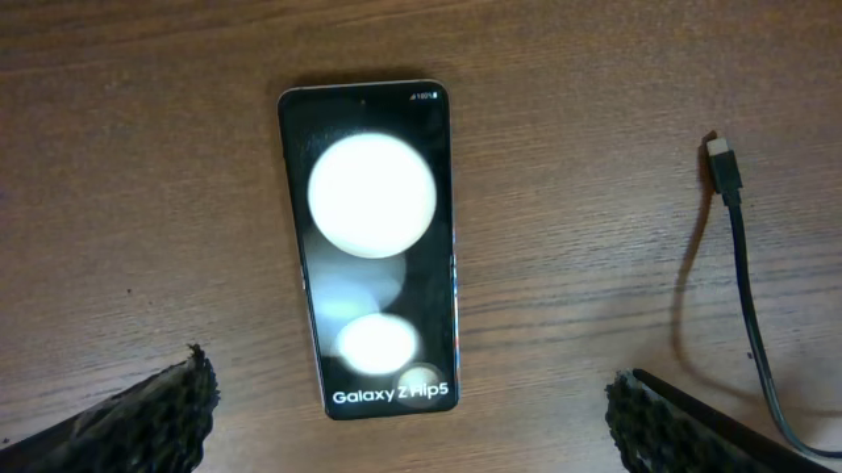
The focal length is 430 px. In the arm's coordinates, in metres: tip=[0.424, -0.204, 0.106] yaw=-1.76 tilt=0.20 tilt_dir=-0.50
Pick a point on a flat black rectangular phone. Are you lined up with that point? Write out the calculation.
Flat black rectangular phone: at (369, 250)
Going straight down, the gripper lands at: (404, 249)
Error right in the picture: about -0.016 m
Error up in the picture: about -0.001 m
Picture right, in the arm's axes = (cos(yaw), sin(yaw)) = (cos(-1.76), sin(-1.76)) = (-0.188, -0.982)
Picture up, in the arm's axes = (-sin(yaw), cos(yaw)) = (0.982, -0.188)
Move = error right * picture right + error up * picture up = -0.016 * (-0.188, -0.982) + (-0.001) * (0.982, -0.188) = (0.002, 0.016) m
Goal = tip + move = (0.424, -0.204) + (0.002, 0.016) = (0.426, -0.188) m
Distance to move = sqrt(0.002^2 + 0.016^2) = 0.016 m
Lined up (within 0.02 m)? 0.016 < 0.02, so yes
